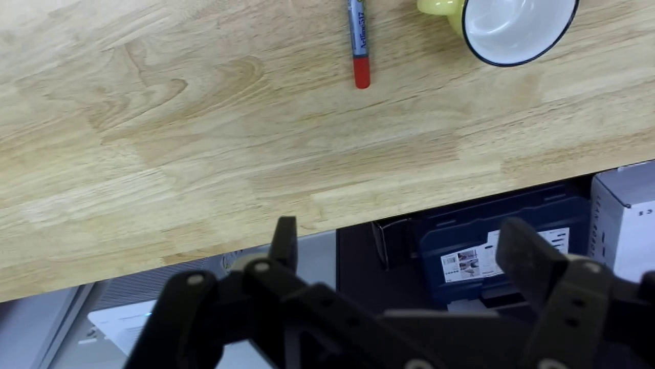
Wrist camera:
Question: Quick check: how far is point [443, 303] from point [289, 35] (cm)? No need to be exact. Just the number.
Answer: 84

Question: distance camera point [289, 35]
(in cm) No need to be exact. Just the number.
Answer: 42

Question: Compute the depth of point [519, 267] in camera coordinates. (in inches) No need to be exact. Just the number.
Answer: 6

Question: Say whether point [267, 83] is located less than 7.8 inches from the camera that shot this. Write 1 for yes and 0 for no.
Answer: 0

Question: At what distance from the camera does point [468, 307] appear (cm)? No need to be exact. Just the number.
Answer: 100

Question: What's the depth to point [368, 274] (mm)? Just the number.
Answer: 1147

